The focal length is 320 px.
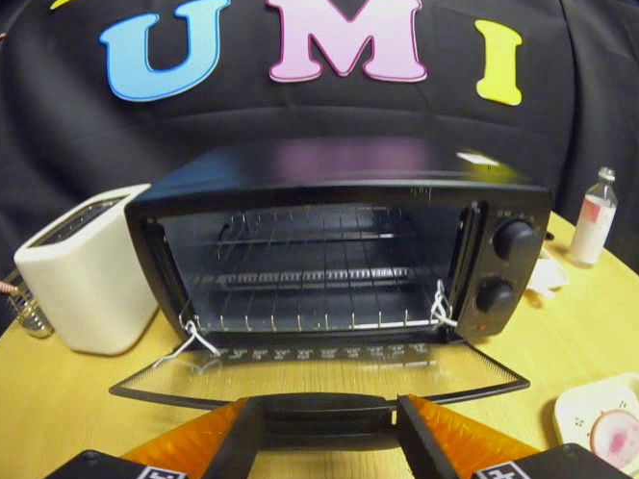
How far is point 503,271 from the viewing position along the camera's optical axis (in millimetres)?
229

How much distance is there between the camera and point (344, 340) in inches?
11.49

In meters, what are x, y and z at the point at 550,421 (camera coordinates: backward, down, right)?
(-0.176, 0.178, 0.209)

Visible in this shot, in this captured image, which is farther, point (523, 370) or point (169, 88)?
point (169, 88)

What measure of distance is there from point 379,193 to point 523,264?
0.14m

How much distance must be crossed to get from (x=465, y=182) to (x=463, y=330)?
6.76 inches

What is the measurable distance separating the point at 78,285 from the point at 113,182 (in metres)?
0.50

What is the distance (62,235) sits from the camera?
9.60 inches

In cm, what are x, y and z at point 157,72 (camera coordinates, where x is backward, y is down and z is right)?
(-52.4, -42.8, -34.6)

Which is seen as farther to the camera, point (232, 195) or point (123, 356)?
point (123, 356)

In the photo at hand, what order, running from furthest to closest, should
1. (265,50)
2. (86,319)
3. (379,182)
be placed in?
(265,50), (86,319), (379,182)

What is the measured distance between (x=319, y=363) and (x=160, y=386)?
0.17 m

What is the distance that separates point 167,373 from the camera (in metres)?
0.27

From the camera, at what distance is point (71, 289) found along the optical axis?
0.23 metres

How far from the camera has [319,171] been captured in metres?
0.22

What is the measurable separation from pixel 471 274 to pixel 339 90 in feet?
1.83

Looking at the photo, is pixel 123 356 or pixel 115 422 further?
pixel 123 356

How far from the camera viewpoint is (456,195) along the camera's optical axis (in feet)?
0.64

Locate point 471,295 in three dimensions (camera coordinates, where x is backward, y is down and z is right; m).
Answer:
(-0.247, 0.053, 0.131)

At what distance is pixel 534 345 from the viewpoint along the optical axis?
0.27 m

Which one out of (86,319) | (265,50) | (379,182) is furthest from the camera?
(265,50)

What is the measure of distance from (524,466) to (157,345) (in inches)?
14.18

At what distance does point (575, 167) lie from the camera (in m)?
0.75
